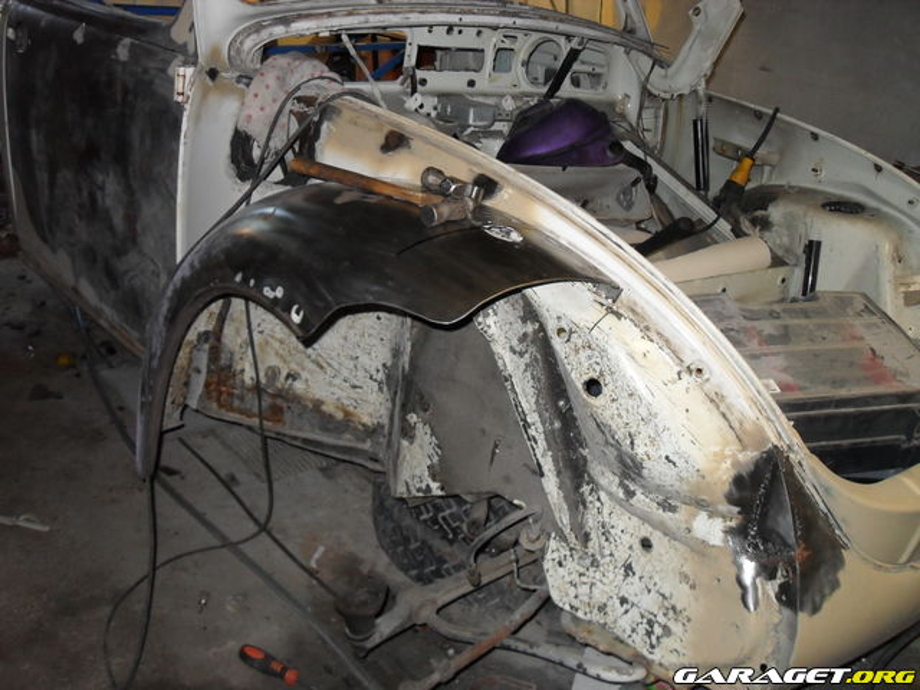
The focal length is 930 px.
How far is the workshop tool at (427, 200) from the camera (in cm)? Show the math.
Edges: (309, 159), (480, 224)
Actual span across the line of sight ≈ 28.2 cm
Apparent span = √((480 - 309)² + (224 - 159)²) = 183 px
Distance from the camera = focal length · actual span / apparent span = 930 · 28.2 / 183 = 143.3 cm
